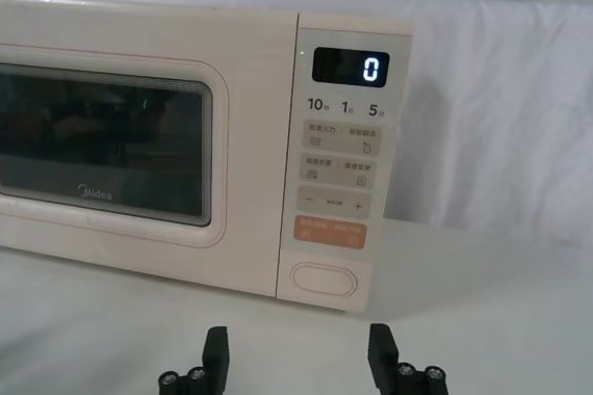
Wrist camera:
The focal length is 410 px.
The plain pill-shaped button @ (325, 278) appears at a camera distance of 36 centimeters.
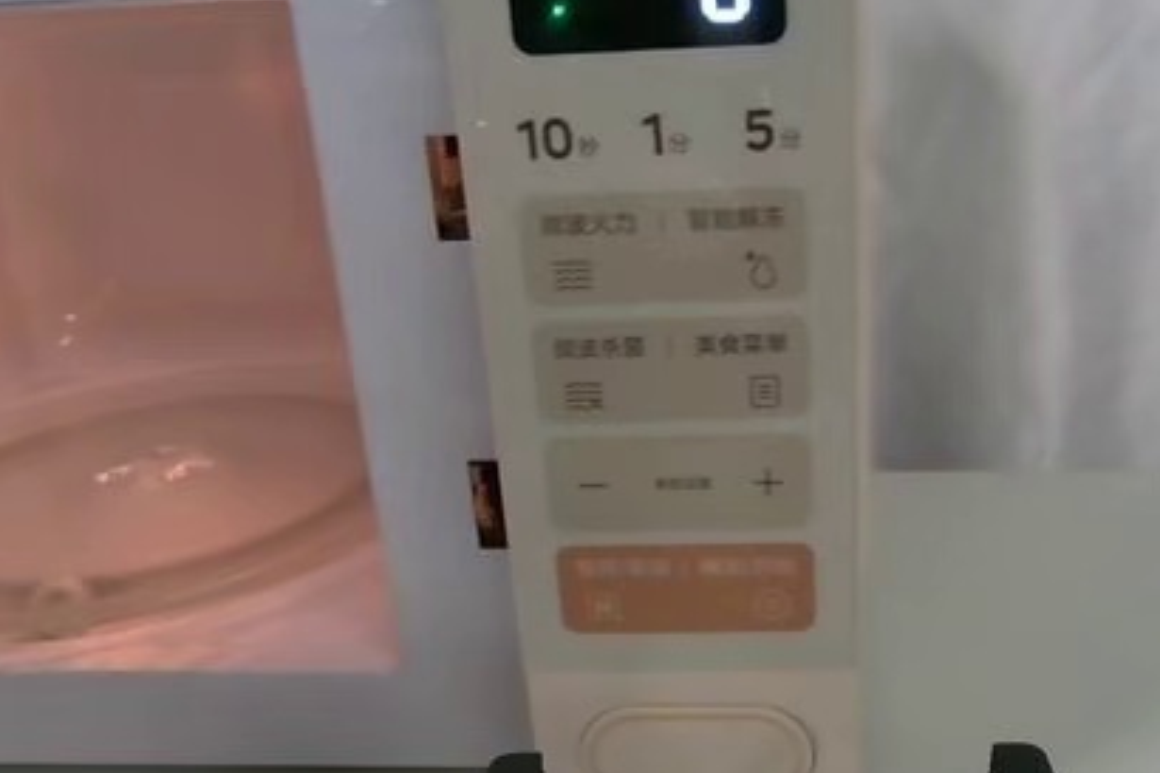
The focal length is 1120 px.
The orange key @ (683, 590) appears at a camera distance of 26 centimeters.
